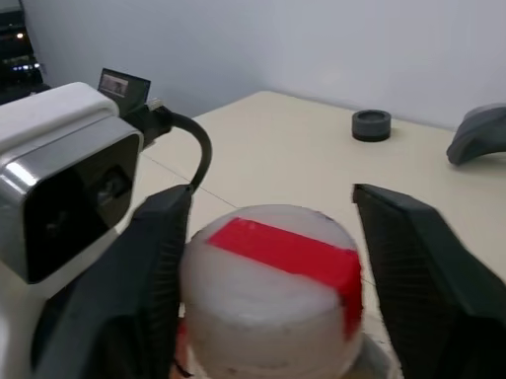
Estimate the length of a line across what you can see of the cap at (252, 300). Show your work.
Actual size ≈ 3.7 cm
Opposite edges: (182, 300), (362, 300)
Size in pixels = 362 − 182 = 180 px
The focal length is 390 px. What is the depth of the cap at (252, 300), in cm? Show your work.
Distance from the camera = focal length × actual size / size in pixels = 390 × 3.7 / 180 = 8.0 cm
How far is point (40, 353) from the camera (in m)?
0.127
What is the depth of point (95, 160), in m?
0.104
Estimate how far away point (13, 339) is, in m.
0.122
